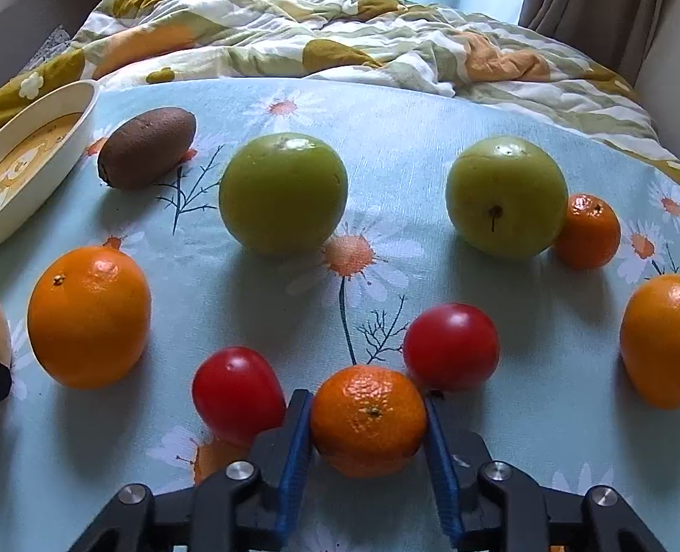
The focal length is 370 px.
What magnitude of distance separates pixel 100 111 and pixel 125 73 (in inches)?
19.44

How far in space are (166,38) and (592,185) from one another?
0.89 metres

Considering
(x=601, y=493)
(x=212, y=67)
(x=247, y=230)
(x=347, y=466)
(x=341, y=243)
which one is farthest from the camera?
(x=212, y=67)

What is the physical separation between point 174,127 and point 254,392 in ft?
0.52

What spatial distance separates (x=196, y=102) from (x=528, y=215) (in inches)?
9.53

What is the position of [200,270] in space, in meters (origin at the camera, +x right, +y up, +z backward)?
(-0.063, 0.003, -0.157)

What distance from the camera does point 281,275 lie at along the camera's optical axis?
0.15 meters

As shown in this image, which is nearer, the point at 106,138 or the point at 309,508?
the point at 309,508

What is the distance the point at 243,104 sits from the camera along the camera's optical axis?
23.3 cm

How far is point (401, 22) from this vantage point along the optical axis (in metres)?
0.75

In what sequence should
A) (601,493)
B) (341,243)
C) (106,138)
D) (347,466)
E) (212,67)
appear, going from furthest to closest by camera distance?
1. (212,67)
2. (106,138)
3. (341,243)
4. (347,466)
5. (601,493)

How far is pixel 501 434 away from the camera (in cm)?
11.4

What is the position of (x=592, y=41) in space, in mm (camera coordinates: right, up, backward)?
(818, 827, -816)

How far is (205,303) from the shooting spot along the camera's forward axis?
148 millimetres

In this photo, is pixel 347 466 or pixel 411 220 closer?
pixel 347 466

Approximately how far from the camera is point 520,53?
0.62m

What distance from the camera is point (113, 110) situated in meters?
0.26

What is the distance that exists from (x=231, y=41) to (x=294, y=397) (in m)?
0.86

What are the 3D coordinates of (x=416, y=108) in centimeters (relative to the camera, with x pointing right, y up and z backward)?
(4.9, 11.3, -22.4)

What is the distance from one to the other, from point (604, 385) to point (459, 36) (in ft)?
2.44

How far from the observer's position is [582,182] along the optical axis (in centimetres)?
18.7

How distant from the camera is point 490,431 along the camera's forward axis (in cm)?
11.5

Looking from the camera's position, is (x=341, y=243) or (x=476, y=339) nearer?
(x=476, y=339)
